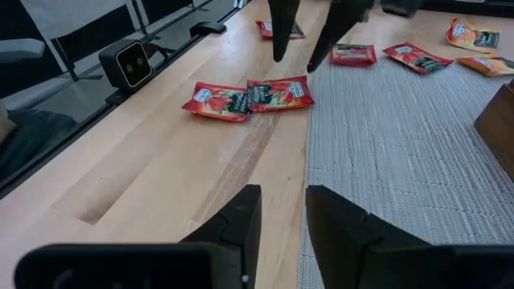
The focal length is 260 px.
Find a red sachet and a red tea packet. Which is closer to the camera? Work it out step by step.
Red sachet: pixel (218, 101), depth ≈ 30.2 cm
Red tea packet: pixel (422, 61), depth ≈ 35.8 cm
Compare the depths: 30.2 < 35.8
Closer: red sachet
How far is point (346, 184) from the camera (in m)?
0.225
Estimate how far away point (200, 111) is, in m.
0.285
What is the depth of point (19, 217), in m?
0.206
